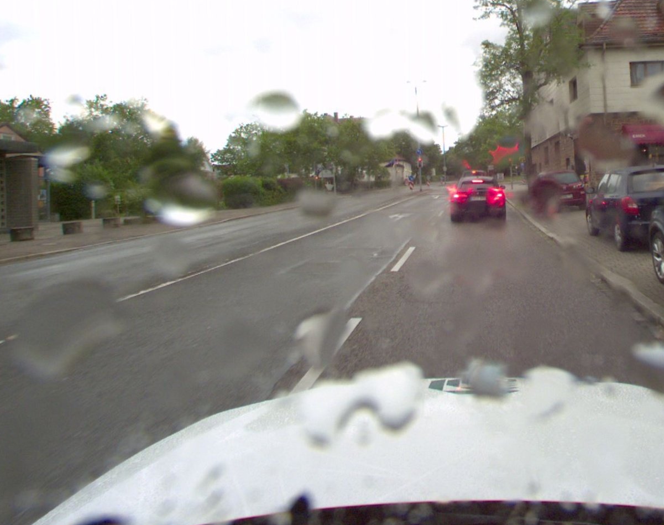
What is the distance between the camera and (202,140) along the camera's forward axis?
213ft

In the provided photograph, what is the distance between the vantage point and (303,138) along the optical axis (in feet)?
241

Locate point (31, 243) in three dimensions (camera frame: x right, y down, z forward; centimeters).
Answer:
(-867, -78, 1910)

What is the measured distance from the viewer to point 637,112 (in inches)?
797

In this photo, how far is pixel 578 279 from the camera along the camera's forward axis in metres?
7.11

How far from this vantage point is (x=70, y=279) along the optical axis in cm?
1048

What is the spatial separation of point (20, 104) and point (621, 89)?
80.2 meters

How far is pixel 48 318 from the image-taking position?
22.9 ft

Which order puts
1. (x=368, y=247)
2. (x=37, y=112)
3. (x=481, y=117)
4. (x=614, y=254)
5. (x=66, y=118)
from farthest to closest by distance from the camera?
(x=37, y=112), (x=66, y=118), (x=481, y=117), (x=368, y=247), (x=614, y=254)

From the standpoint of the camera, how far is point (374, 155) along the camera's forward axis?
7455 cm

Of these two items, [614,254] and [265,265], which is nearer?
[614,254]

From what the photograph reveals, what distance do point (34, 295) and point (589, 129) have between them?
66.2ft

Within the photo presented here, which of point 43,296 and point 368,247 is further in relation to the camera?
point 368,247

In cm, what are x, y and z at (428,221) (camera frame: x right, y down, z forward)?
(327, -131, 1777)

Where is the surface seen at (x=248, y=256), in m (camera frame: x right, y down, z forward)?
(-1.51, -0.18, 11.55)

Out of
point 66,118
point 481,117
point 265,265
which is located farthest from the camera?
point 66,118

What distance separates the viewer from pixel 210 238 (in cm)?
1703

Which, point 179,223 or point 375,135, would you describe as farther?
point 375,135

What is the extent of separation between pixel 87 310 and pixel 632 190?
796 centimetres

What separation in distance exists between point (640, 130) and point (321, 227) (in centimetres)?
1382

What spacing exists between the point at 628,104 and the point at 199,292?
781 inches

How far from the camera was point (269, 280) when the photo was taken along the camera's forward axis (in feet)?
28.0

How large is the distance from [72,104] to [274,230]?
66.4 metres
